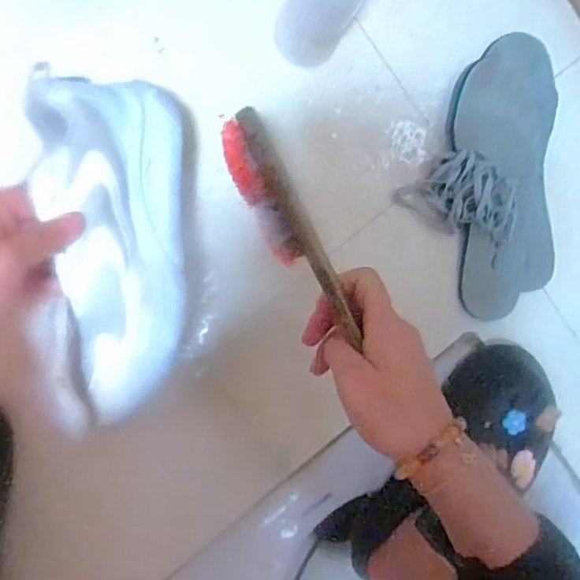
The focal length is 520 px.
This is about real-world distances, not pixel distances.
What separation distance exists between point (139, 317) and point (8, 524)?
235mm

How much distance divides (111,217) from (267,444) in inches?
9.82

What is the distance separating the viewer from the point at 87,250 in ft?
1.07

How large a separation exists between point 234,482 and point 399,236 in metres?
0.27

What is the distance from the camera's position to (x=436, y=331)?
0.48 metres

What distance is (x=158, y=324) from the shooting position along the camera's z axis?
351 millimetres

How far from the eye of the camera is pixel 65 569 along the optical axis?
17.57 inches

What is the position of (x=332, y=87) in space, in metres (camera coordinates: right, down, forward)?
(0.037, -0.180, 0.463)

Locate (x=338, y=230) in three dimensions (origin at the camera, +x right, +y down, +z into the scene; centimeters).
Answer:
(4.5, -5.5, 48.1)

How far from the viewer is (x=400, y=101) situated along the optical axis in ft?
1.53

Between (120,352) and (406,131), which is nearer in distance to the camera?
(120,352)

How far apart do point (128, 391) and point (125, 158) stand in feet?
0.52

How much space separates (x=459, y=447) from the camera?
0.30 m

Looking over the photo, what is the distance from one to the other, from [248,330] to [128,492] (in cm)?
18.1

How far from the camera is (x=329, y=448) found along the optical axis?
0.46 metres

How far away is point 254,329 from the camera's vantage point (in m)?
0.46

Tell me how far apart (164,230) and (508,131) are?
0.31 metres

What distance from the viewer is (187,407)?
0.47 metres

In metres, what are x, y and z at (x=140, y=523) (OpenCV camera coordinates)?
(-0.134, 0.210, 0.469)

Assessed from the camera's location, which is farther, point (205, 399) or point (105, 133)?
point (205, 399)
